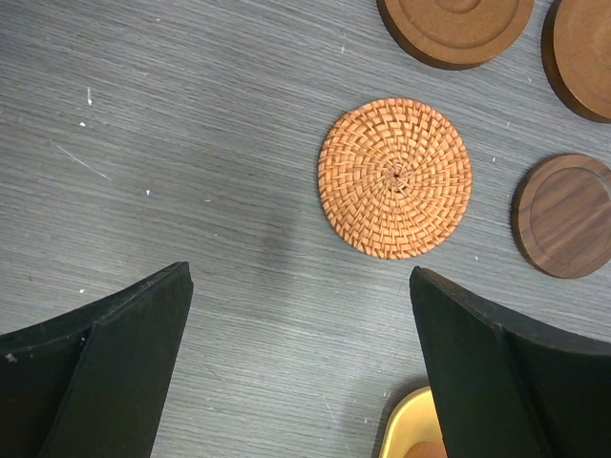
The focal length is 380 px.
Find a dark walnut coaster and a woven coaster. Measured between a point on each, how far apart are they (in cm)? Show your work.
Dark walnut coaster: pixel (560, 221), depth ≈ 26.4 cm
Woven coaster: pixel (395, 166), depth ≈ 24.7 cm
Difference in the image plane ≈ 12.8 cm
Depth difference = 26.4 - 24.7 = 1.7 cm
Distance = √(difference in the image plane² + depth difference²) = √(12.8² + 1.7²) = 12.9 cm
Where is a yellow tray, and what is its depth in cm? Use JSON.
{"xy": [412, 424], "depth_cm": 25.2}
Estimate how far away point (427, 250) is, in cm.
25.1
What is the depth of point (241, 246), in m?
0.240
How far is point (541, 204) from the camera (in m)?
0.262
